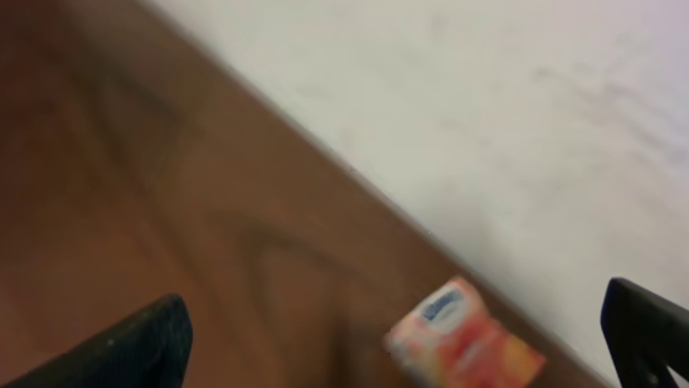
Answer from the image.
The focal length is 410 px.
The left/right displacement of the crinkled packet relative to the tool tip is 0.043 meters to the right.
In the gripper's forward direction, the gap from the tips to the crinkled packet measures 0.079 meters.
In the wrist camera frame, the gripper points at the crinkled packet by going down.
